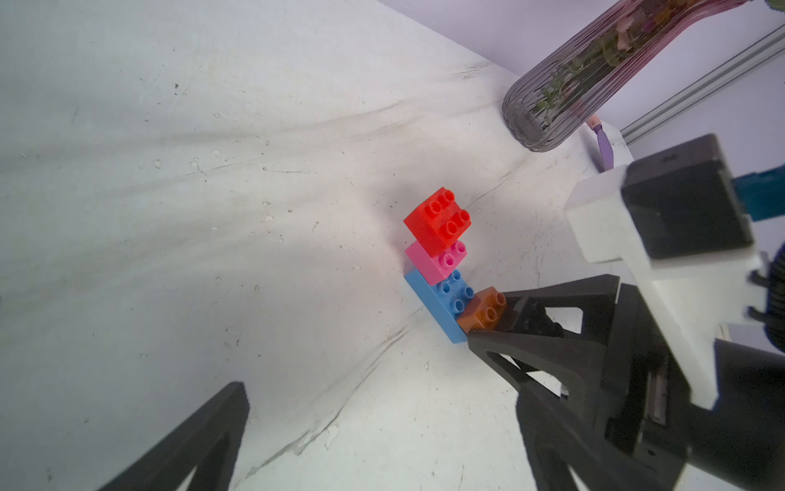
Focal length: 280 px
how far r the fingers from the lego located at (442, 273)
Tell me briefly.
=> Estimated at 4.1 in.
